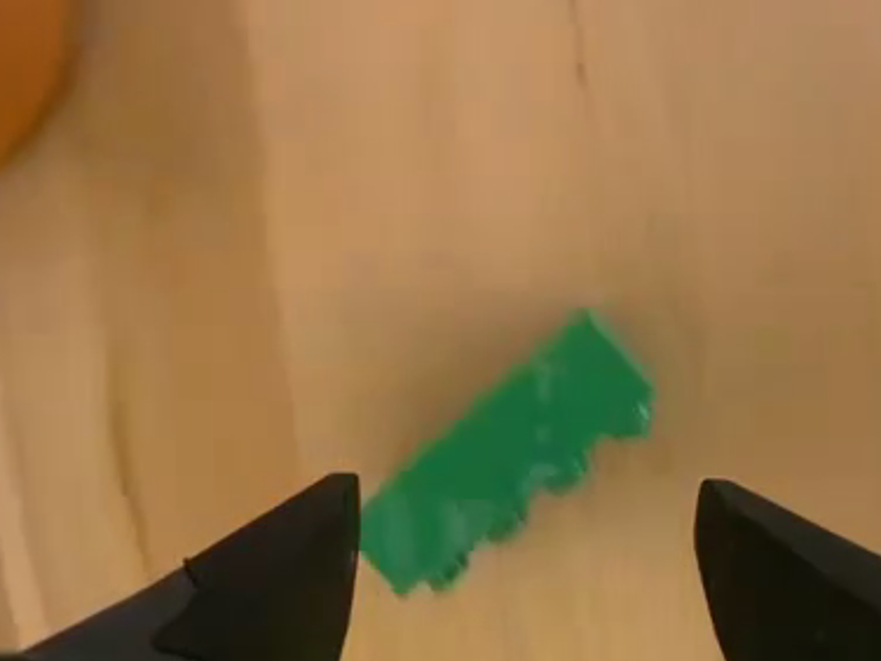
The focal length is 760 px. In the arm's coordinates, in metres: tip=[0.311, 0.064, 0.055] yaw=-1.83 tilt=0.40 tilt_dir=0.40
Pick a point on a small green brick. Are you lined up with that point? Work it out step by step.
Small green brick: pixel (504, 448)
Where the gripper would land: (571, 464)
Offset right in the picture ≈ -0.013 m
Offset up in the picture ≈ 0.003 m
Picture right, in the arm's axes = (cos(yaw), sin(yaw)) = (cos(-1.83), sin(-1.83)) = (-0.256, -0.967)
Picture up, in the arm's axes = (-sin(yaw), cos(yaw)) = (0.967, -0.256)
Move = offset right × picture right + offset up × picture up = -0.013 × (-0.256, -0.967) + 0.003 × (0.967, -0.256) = (0.006, 0.012) m
New position = tip + move = (0.311, 0.064) + (0.006, 0.012) = (0.317, 0.076) m
Length of the move = √(0.006² + 0.012²) = 0.013 m
Lined up (within 0.02 m)? 0.013 < 0.02, so yes
